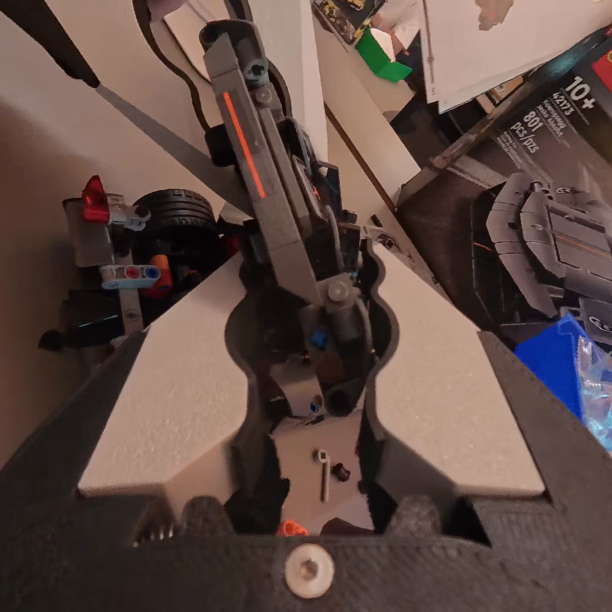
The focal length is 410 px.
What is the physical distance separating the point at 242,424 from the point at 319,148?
0.104 meters

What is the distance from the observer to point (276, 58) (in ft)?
0.410

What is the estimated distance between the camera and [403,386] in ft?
0.262

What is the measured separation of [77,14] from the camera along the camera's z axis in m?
0.111

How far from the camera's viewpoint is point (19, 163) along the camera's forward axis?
0.664 ft

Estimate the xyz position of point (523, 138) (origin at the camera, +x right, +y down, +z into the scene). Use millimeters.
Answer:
(203, -157, 371)

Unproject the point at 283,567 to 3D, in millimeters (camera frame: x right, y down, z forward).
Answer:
(-3, 31, 52)

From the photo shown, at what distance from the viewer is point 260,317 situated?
11.3cm

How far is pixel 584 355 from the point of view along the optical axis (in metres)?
0.284

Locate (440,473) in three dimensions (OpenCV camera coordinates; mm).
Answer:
(21, 26, 65)

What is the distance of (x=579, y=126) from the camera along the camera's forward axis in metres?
0.343

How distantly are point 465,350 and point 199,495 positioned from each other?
0.193 ft

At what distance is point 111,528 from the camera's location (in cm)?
5.9

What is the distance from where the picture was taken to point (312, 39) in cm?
12.7
